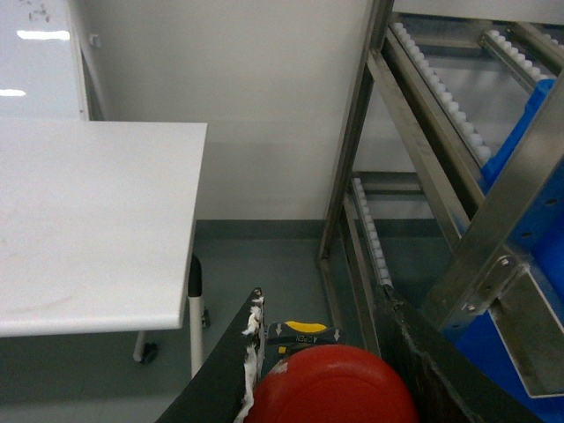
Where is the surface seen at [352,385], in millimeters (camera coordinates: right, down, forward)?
(12, 33, 71)

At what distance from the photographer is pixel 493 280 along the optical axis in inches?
18.59

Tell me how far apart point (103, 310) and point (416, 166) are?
1.818 feet

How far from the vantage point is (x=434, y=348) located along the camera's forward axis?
7.1 cm

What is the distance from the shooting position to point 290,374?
71 millimetres

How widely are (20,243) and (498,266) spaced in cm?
64.8

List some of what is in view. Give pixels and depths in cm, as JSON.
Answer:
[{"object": "red button", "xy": [334, 389], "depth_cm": 7.0}]

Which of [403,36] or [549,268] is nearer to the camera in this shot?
[549,268]

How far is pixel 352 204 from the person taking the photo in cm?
126.0

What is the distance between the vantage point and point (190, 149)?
700 millimetres

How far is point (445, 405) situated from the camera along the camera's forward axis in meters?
0.064

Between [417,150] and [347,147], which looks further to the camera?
[347,147]

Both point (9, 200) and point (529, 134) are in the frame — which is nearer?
point (529, 134)

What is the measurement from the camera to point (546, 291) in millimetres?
429

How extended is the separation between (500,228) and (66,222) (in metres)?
0.599

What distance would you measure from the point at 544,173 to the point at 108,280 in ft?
1.721

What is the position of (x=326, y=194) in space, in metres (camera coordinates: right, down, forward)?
(0.140, -0.105, 1.405)

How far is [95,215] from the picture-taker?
550mm
